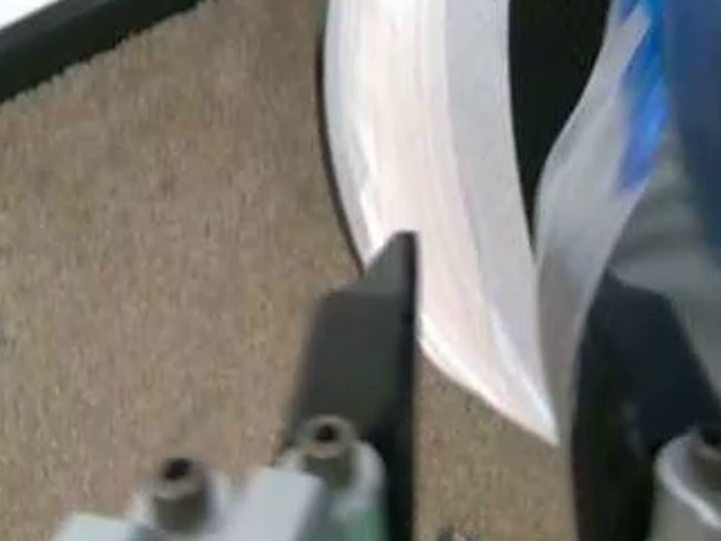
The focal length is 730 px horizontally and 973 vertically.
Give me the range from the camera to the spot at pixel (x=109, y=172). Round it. 51 centimeters
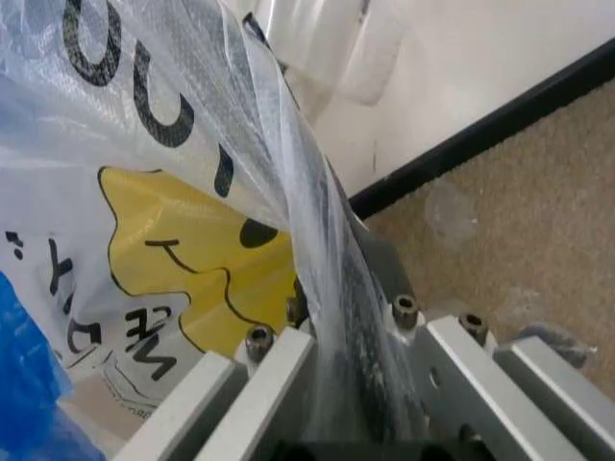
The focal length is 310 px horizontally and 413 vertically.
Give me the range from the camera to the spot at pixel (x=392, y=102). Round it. 43 centimeters
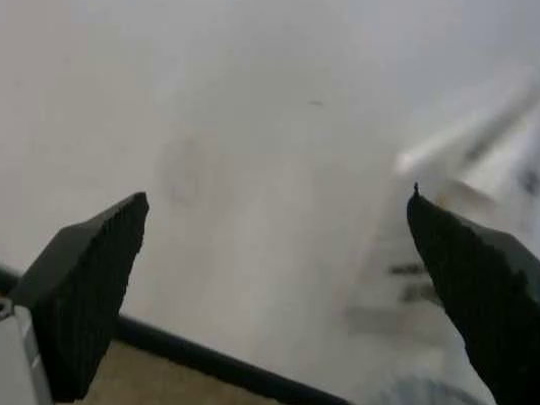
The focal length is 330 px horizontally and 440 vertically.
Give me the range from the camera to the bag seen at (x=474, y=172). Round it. 43 centimeters
